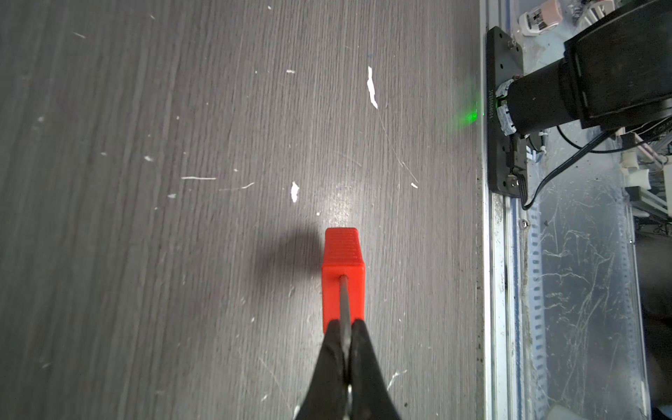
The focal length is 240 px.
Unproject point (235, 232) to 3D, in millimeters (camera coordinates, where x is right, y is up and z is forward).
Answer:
(-67, -18, 143)

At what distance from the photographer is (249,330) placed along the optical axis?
142 millimetres

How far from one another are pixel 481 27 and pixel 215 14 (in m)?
0.312

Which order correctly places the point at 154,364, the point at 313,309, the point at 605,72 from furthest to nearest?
1. the point at 605,72
2. the point at 313,309
3. the point at 154,364

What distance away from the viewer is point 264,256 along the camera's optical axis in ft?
0.491

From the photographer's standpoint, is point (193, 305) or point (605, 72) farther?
point (605, 72)

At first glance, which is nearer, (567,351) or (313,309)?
(313,309)

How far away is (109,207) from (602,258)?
2.192ft

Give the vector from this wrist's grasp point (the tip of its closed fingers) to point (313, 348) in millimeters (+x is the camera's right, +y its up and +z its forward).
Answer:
(-21, -44, 66)

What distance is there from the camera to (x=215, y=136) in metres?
0.142

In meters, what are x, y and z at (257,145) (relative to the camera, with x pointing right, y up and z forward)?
(-0.057, 0.034, 0.153)

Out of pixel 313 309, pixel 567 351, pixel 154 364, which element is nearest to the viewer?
pixel 154 364

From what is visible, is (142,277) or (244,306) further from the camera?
(244,306)

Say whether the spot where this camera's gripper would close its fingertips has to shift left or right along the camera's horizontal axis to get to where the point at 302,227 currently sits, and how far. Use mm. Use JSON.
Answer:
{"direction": "left", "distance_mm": 28}

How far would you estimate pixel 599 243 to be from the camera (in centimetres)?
42.4

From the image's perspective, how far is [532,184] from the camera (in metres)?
0.323

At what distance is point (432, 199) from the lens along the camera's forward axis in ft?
0.756

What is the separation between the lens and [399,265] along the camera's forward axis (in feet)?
0.667

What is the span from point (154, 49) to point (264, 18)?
72 millimetres

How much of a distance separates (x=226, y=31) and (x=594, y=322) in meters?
0.613

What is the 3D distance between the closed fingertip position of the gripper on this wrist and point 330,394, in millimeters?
35

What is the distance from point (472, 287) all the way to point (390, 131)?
17.7 cm

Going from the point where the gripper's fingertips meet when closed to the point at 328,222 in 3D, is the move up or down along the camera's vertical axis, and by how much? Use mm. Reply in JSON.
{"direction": "up", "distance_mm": 36}

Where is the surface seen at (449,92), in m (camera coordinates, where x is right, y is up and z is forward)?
(0.115, 0.111, 0.257)

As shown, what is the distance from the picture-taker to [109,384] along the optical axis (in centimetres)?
11.2

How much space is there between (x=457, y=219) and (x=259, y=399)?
22.2 centimetres

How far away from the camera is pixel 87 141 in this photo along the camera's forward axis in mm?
115
